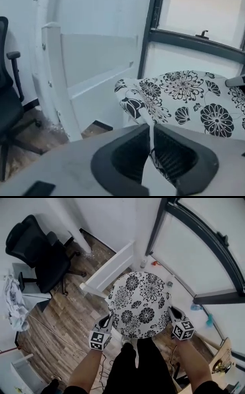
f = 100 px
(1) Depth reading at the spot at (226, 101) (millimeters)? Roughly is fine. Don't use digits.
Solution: two hundred one millimetres
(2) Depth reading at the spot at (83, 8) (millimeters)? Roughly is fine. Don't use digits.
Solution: five hundred twenty-five millimetres
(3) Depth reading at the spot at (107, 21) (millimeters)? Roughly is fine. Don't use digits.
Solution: four hundred eighty-eight millimetres
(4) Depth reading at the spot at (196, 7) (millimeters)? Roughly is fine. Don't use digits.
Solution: four hundred twenty-four millimetres
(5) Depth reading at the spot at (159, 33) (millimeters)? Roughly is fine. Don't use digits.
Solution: six hundred fifty millimetres
